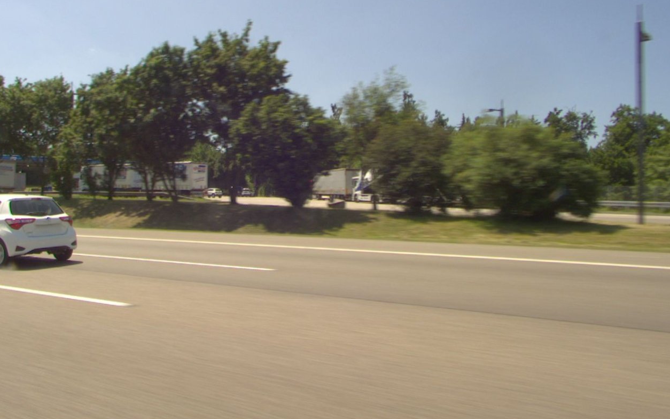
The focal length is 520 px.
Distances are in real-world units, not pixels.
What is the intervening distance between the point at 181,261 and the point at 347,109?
67.5 feet

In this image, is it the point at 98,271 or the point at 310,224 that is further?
the point at 310,224

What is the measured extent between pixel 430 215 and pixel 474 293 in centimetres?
1698

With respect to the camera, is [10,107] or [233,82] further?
[10,107]

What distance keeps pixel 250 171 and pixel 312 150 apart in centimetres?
341

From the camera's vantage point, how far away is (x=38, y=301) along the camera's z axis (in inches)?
275

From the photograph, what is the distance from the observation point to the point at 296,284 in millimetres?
8707

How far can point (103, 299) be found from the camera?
23.5 ft

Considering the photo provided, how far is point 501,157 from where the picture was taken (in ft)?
72.1

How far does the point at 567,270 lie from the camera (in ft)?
35.3

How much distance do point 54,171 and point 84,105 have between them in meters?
5.87

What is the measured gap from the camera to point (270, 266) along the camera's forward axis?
1063 cm

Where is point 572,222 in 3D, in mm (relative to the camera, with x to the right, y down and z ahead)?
(9346, 475, 22257)

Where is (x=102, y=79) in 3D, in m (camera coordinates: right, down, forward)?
(-17.14, -9.20, 36.72)

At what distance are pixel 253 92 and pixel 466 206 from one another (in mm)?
13110

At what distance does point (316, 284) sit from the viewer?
8.69 metres

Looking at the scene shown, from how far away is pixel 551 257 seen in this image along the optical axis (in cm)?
1273

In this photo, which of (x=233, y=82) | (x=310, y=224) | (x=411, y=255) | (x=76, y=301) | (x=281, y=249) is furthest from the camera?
(x=233, y=82)

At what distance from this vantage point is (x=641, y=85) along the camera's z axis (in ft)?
80.7

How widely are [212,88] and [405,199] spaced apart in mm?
13670

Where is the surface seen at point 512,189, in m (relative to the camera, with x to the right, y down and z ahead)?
(7.10, -0.80, 22.37)

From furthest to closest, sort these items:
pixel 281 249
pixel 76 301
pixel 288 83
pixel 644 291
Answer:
pixel 288 83 → pixel 281 249 → pixel 644 291 → pixel 76 301

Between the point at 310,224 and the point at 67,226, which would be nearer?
the point at 67,226
